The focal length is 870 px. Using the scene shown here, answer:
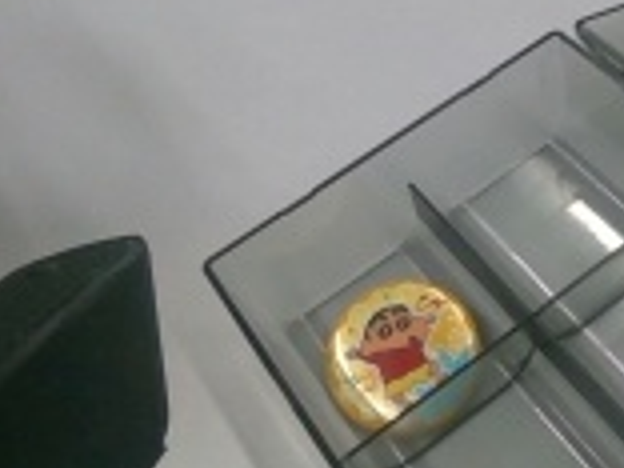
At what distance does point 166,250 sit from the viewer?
30.7cm

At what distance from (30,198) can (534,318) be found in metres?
0.20

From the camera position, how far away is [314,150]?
0.31 m

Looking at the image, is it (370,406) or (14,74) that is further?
(14,74)

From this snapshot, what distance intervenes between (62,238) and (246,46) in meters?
0.10

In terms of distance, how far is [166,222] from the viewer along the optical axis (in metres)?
0.32

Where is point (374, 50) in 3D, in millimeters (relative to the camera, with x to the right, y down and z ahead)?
(24, -70, 332)

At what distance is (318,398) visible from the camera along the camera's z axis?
0.838 ft

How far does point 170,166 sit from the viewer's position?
0.33 meters

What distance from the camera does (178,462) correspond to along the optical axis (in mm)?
261

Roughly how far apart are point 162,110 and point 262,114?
4.2 centimetres

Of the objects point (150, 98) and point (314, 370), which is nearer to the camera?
point (314, 370)

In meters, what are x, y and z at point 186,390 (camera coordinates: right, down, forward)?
(-0.036, 0.046, 0.274)

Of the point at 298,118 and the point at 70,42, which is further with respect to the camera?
the point at 70,42

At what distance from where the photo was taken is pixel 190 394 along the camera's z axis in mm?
273

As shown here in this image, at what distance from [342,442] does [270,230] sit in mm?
62

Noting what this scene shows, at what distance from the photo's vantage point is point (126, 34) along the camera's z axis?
1.248 feet

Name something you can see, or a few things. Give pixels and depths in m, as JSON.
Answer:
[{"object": "badge", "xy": [402, 350], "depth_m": 0.244}]
